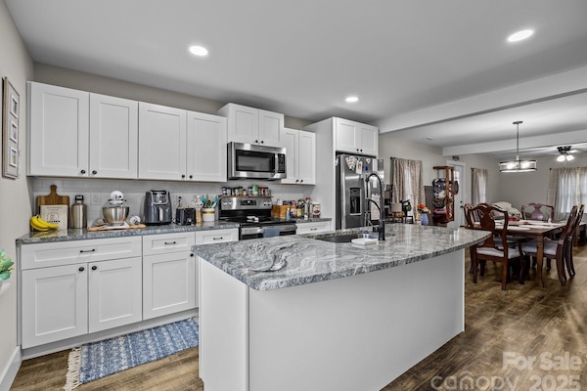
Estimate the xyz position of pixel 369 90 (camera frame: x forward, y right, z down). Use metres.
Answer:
(3.50, 0.88, -1.22)

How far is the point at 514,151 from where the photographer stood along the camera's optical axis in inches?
274

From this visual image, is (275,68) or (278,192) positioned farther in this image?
(278,192)

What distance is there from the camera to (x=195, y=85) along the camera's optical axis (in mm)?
3287

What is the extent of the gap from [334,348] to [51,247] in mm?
2182

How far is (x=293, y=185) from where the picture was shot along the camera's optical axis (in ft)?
14.9

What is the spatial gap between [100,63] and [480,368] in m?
3.97

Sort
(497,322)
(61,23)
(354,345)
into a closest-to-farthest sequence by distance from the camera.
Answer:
1. (354,345)
2. (61,23)
3. (497,322)

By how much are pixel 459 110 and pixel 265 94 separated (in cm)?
250

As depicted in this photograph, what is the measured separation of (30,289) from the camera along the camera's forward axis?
2.15 meters

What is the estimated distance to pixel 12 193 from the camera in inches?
79.5

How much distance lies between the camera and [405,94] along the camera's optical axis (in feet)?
11.9

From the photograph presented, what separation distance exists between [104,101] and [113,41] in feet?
2.02

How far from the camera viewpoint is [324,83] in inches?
129

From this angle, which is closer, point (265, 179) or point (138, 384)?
point (138, 384)

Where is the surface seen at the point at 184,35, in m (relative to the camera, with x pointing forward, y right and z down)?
(2.31, -0.84, -1.23)

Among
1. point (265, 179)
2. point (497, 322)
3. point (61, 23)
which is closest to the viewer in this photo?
point (61, 23)

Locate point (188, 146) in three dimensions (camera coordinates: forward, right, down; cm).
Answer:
(327, -116, -54)

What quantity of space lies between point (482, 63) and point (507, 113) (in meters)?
2.26

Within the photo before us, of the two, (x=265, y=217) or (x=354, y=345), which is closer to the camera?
(x=354, y=345)

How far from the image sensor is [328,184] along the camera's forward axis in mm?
4228

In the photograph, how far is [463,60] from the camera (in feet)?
8.97

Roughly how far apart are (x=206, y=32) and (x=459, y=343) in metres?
3.15
